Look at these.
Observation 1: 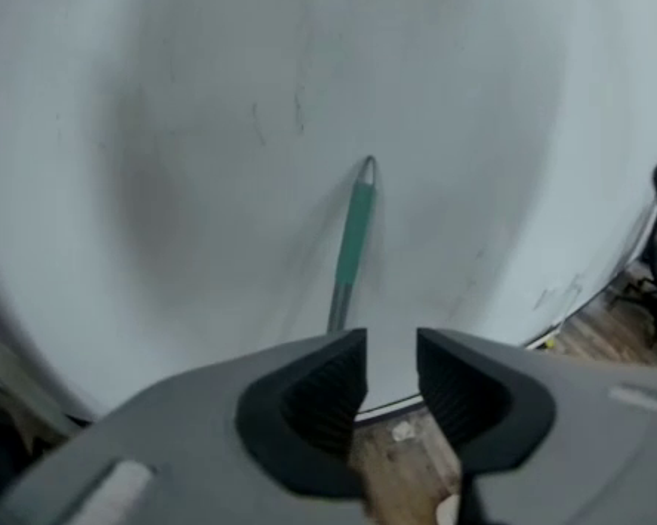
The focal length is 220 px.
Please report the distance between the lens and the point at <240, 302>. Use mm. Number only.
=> 259
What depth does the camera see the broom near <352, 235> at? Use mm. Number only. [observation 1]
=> 194
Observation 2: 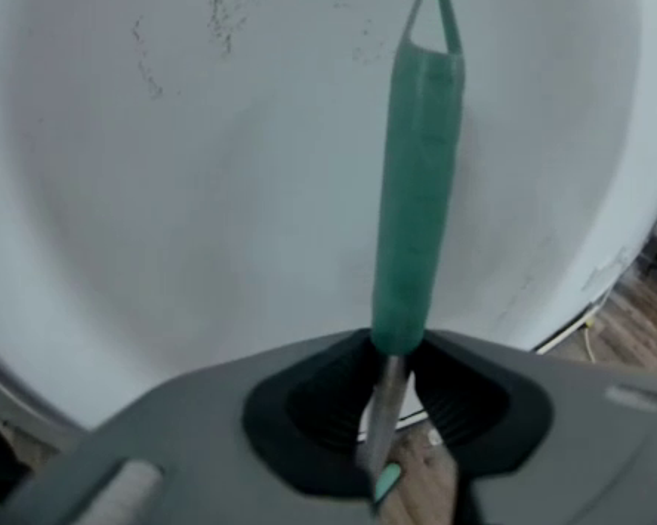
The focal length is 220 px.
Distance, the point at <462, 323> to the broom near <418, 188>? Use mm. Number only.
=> 225
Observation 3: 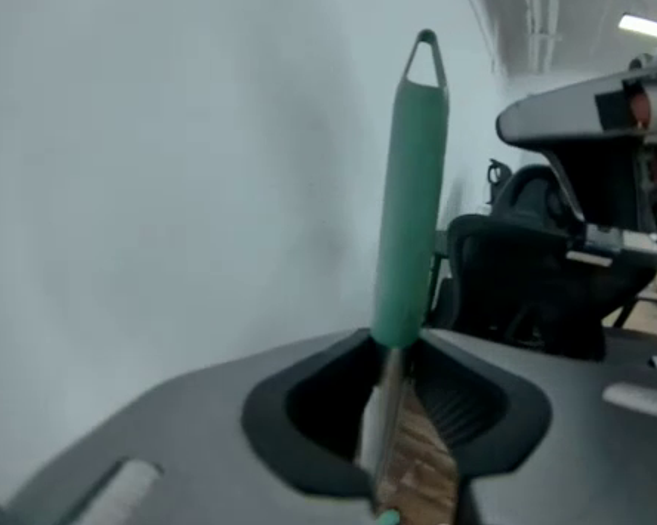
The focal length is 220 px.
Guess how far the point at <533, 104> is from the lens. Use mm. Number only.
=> 67
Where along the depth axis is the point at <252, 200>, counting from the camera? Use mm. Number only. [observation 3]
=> 401
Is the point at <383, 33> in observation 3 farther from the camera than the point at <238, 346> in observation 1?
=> Yes.
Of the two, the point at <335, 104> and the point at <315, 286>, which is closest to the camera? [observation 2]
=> point at <335, 104>
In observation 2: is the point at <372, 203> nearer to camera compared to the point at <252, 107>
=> No.
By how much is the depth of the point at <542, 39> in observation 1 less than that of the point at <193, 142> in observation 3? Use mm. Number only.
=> 193
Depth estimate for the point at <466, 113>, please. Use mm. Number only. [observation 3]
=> 981
